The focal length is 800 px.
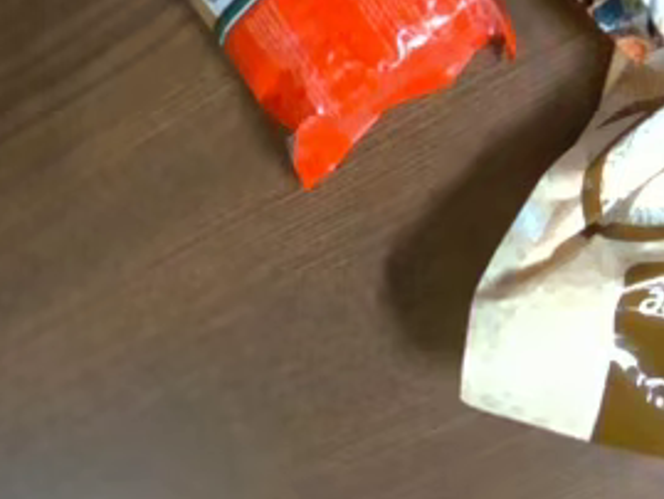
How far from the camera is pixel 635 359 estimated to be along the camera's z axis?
0.264 metres

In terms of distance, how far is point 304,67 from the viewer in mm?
260

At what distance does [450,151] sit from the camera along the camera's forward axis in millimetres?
292

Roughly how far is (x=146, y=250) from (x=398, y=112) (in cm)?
11.2

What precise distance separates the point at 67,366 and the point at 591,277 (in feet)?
0.685

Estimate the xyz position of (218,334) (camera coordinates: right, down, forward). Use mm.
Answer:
(-46, 34, 318)

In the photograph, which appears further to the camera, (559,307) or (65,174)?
(65,174)

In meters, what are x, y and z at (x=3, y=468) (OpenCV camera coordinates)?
(-0.145, 0.096, 0.344)

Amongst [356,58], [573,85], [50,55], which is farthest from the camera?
[50,55]

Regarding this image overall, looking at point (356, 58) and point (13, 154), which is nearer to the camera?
point (356, 58)

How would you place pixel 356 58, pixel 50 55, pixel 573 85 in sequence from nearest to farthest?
pixel 356 58, pixel 573 85, pixel 50 55

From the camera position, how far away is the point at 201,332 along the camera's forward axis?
319mm

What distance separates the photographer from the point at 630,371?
265mm

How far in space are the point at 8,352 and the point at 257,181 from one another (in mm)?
133

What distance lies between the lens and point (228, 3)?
10.32 inches

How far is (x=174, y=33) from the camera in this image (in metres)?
0.297

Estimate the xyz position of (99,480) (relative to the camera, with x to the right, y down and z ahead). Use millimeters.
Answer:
(-100, 99, 339)

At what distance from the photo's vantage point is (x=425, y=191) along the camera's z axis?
0.972ft

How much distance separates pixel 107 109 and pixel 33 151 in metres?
0.037

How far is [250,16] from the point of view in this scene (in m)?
0.260

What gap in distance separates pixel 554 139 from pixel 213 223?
129 mm

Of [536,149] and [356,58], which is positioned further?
[536,149]

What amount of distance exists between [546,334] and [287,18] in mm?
131
